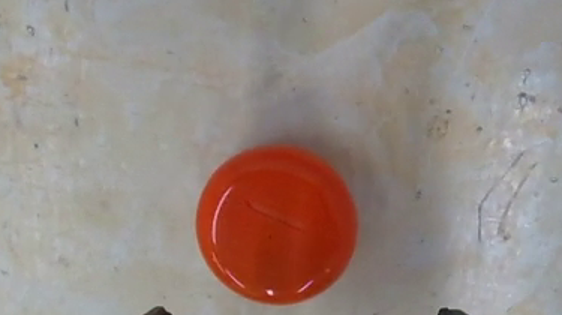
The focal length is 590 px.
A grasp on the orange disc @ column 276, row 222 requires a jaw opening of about 2 inches.
